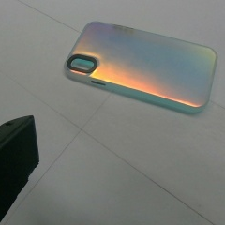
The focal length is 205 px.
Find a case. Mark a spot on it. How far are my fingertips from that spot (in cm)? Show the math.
Where the fingertips would meet: at (134, 124), depth ≈ 11.2 cm
Case: at (142, 64), depth ≈ 21.3 cm
Forward = object depth - fingertip depth = 21.3 - 11.2 = 10.1 cm
Right of the fingertips ≈ 1.7 cm
Down from the fingertips ≈ -5.7 cm
Straight-line distance = √(forward² + right² + down²) = √(10.1² + 1.7² + (-5.7)²) = 11.7 cm
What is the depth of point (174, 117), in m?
0.191
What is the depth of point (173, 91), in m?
0.197
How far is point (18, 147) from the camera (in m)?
0.076
